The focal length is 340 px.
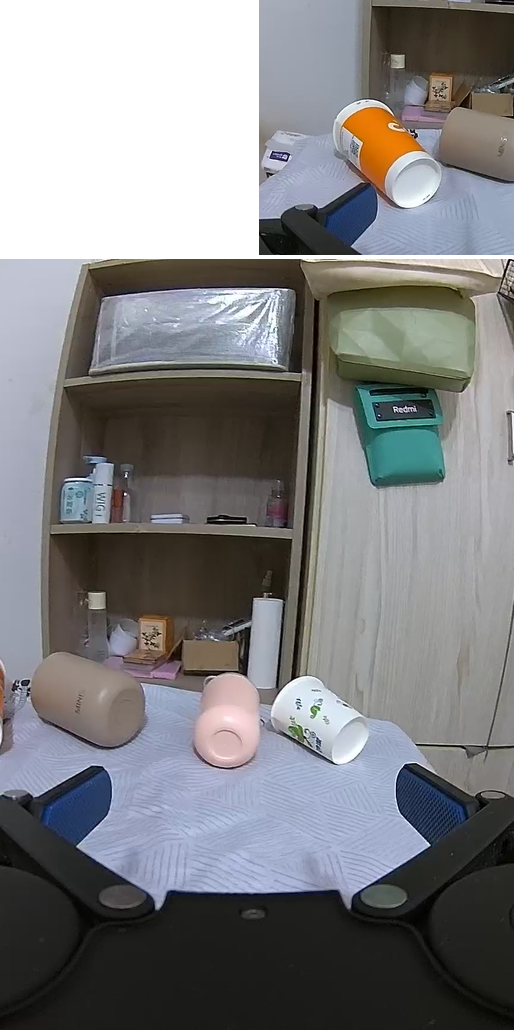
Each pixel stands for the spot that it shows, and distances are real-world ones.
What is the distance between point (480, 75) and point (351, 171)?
71.5cm

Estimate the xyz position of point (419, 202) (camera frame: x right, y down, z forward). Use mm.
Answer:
(32, 78, 350)

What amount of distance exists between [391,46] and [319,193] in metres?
0.718

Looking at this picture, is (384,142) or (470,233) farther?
(384,142)

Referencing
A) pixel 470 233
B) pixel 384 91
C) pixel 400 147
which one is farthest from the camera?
pixel 384 91

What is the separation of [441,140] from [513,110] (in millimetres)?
565

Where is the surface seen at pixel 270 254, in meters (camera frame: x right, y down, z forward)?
(-0.029, 0.030, 0.074)

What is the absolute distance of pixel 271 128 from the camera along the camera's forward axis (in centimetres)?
129.2

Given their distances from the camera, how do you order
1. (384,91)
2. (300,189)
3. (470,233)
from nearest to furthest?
(470,233), (300,189), (384,91)

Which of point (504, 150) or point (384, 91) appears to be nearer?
point (504, 150)

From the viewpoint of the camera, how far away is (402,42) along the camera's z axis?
102.7cm

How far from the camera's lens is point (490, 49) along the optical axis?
0.993 m

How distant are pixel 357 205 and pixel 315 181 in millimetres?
279

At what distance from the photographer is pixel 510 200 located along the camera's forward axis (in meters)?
0.348

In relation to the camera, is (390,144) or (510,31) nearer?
(390,144)

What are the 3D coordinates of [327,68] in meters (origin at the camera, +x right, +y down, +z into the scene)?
(-0.214, -0.201, 1.185)

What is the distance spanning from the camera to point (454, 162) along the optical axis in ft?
1.354

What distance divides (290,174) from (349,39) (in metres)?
0.810

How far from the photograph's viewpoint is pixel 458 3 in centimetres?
72.9

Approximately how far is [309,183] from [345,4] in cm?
86.1

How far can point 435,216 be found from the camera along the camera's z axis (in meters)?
0.326

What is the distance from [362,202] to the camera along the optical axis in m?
0.134

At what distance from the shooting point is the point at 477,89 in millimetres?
949
